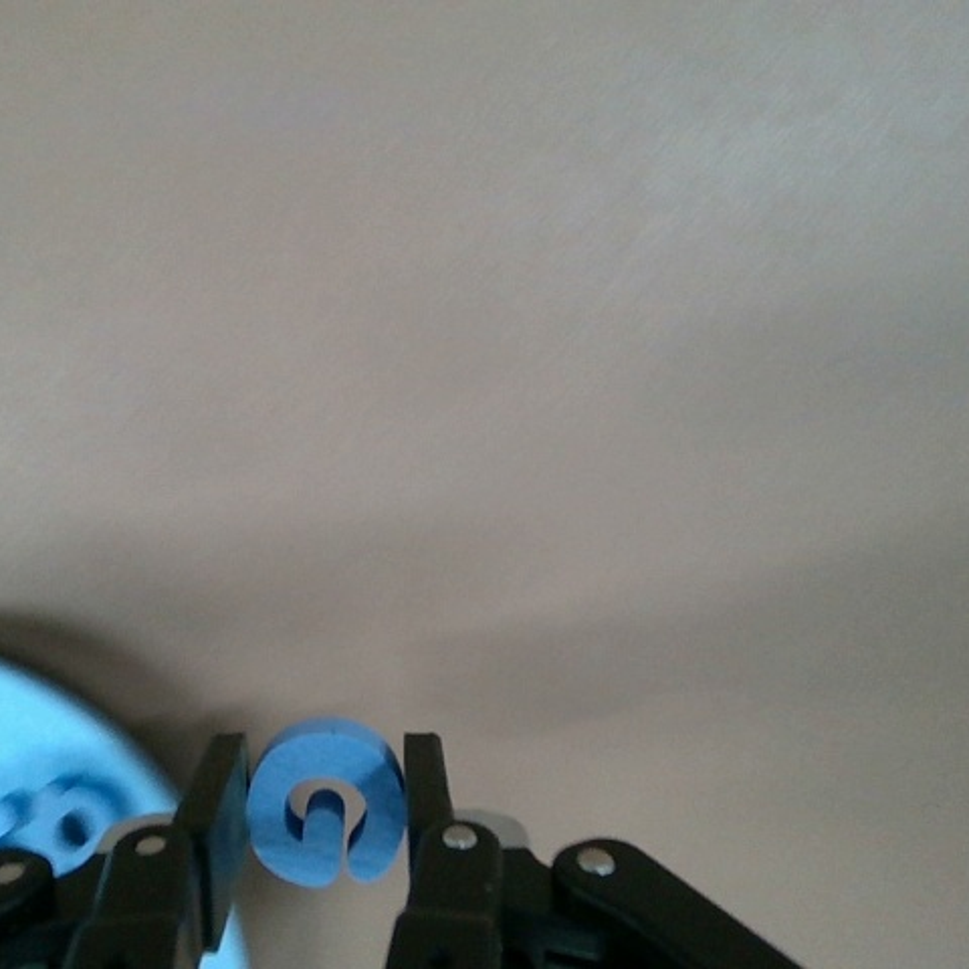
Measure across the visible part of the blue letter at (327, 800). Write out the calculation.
True size ~ 3.2 cm
Endpoints: (327, 719), (327, 885)
Apparent size = 885 - 719 = 166 px
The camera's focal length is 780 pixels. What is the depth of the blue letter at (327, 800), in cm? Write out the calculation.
Distance from the camera = focal length * true size / apparent size = 780 * 3.2 / 166 = 15.0 cm
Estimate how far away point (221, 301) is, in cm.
21.1
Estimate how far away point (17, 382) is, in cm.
21.8
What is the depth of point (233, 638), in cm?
22.2
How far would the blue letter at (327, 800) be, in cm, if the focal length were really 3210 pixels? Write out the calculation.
Distance from the camera = focal length * true size / apparent size = 3210 * 3.2 / 166 = 61.9 cm
